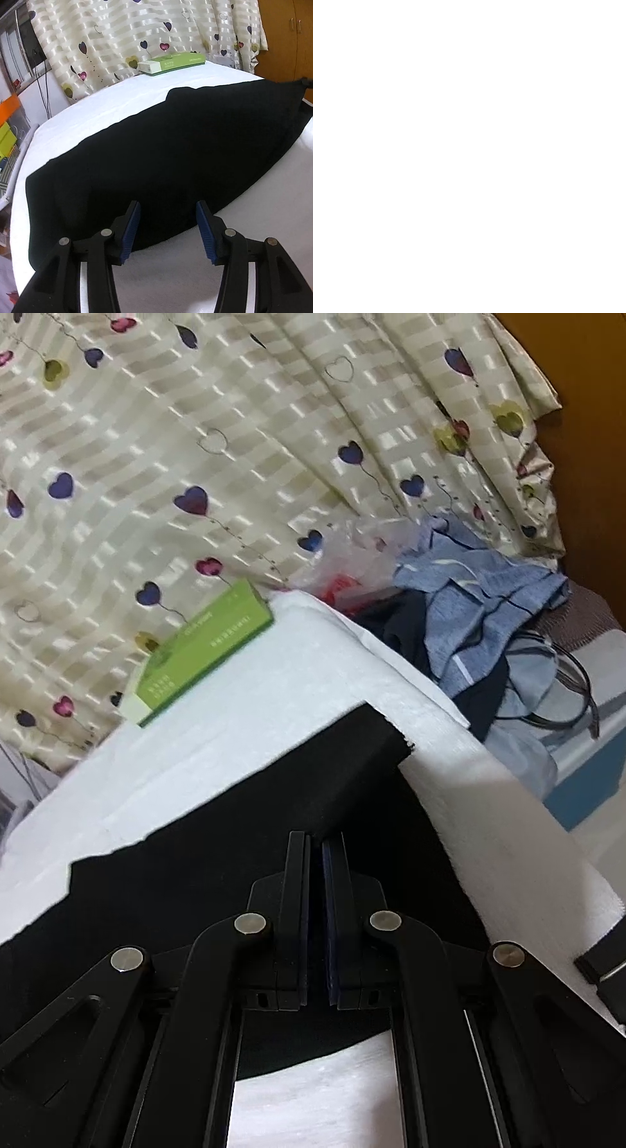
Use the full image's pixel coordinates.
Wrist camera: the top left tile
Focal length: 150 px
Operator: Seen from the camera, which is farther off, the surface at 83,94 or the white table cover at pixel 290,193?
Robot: The surface at 83,94.
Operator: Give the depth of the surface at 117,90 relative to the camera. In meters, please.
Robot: 0.420 m.
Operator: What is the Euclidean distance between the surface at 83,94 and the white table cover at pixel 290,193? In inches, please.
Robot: 26.0 in.
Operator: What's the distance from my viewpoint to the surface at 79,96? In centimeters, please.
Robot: 50.1 cm.
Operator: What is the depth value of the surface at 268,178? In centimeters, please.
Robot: 13.0 cm.
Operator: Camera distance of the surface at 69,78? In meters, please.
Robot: 0.433 m.
